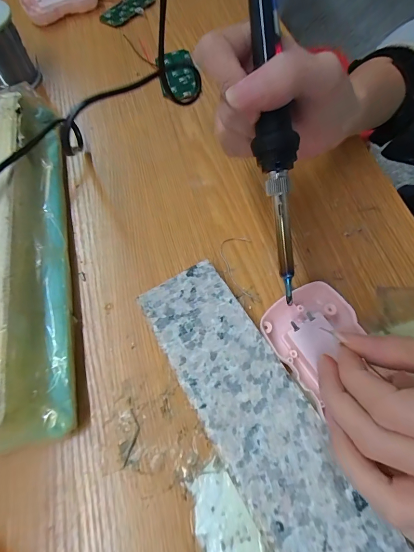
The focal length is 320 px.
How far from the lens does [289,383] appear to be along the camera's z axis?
18.8 centimetres

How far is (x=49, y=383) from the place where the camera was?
0.18 m

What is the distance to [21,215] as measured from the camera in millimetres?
209

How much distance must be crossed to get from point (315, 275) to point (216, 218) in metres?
0.08

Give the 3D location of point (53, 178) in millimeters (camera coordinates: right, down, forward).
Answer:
(-125, -79, 242)

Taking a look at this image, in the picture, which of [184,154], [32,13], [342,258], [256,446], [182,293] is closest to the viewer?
[256,446]

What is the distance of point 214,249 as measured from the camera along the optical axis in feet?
0.78

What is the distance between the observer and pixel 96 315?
21.5cm

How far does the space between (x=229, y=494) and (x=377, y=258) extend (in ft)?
0.59

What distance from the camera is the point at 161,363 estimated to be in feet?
0.68

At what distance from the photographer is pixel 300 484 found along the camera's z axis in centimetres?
17.0

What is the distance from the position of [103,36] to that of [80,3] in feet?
0.21

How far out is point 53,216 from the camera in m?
0.23

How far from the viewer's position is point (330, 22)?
61.15 inches

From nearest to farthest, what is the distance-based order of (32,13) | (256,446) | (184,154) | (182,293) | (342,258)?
(256,446)
(182,293)
(342,258)
(184,154)
(32,13)

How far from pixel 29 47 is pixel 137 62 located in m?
0.12

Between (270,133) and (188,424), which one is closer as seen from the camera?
(270,133)

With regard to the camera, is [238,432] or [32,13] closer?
[238,432]

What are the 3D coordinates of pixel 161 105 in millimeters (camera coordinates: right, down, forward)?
(-45, -168, 295)

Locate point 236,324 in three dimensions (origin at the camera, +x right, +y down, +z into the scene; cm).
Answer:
(1.7, 2.9, 20.0)

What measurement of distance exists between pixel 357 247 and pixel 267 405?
134 mm

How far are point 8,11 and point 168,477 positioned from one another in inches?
15.12

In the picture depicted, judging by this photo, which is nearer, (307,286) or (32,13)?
(307,286)
